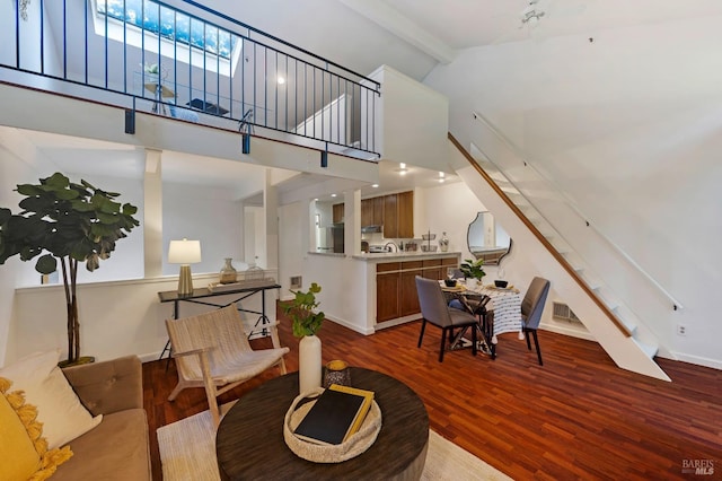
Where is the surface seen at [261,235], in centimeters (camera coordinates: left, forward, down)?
(230, 648, -12)

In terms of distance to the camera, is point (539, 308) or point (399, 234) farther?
point (399, 234)

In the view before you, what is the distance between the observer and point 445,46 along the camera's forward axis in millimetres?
4684

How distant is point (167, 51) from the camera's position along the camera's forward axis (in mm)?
4316

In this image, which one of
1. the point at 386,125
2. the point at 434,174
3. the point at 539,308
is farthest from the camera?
the point at 434,174

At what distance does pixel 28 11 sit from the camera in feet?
8.02

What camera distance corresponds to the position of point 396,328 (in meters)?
4.23

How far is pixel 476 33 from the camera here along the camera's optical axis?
419cm

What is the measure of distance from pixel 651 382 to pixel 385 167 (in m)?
3.69

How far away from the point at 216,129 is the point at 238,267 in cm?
349

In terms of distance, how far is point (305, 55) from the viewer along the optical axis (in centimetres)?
458

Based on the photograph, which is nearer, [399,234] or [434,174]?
[434,174]

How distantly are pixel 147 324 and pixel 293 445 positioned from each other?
9.02 feet

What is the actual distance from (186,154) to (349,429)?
2.66 meters

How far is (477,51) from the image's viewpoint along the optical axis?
15.4 ft

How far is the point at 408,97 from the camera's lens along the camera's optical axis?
393cm

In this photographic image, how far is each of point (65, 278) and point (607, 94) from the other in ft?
18.4

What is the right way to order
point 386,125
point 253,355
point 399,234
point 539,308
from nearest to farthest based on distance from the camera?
1. point 253,355
2. point 539,308
3. point 386,125
4. point 399,234

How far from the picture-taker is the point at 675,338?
3154 mm

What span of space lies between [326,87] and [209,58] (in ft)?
6.39

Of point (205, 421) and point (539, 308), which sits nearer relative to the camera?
point (205, 421)

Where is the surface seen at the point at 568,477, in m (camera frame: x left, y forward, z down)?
(-1.18, 1.61, 1.35)

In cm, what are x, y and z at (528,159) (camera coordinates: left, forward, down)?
(-251, 421, -121)
